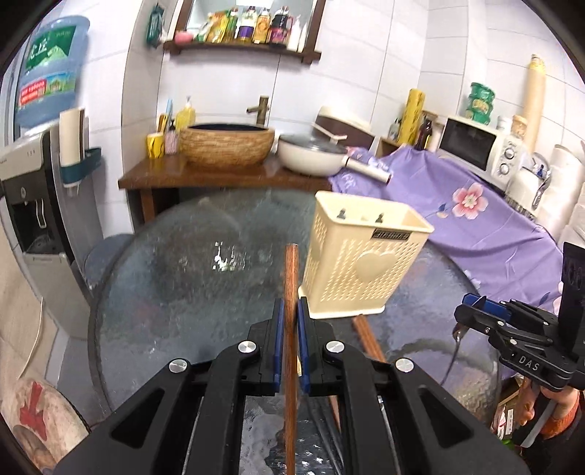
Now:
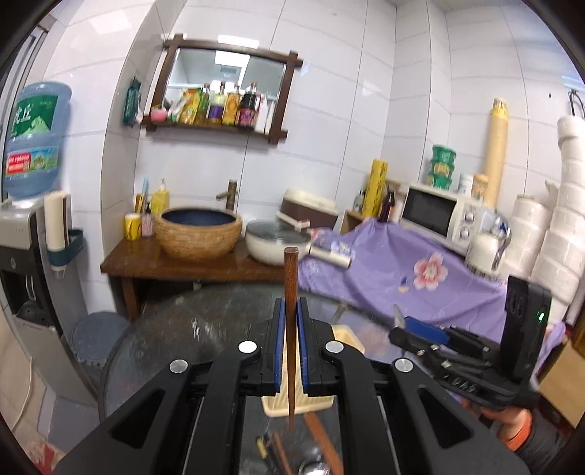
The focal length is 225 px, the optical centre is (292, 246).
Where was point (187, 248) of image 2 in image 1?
[215, 153]
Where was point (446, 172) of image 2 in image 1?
[485, 109]
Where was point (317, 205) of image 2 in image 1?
[354, 124]
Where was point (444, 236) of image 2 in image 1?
[483, 169]
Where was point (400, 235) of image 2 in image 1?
[438, 163]
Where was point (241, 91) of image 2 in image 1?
[272, 14]
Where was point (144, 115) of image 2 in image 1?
[168, 40]
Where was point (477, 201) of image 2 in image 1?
[517, 140]
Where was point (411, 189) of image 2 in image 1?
[450, 119]
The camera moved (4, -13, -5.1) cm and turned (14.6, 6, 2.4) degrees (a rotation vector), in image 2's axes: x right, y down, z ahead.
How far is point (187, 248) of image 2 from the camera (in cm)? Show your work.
In image 1: (215, 153)
Lens distortion: too large to triangulate
Depth ≈ 76.3 cm
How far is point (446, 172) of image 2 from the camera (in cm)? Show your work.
In image 1: (485, 109)
Lens distortion: too large to triangulate
Depth ≈ 91.3 cm
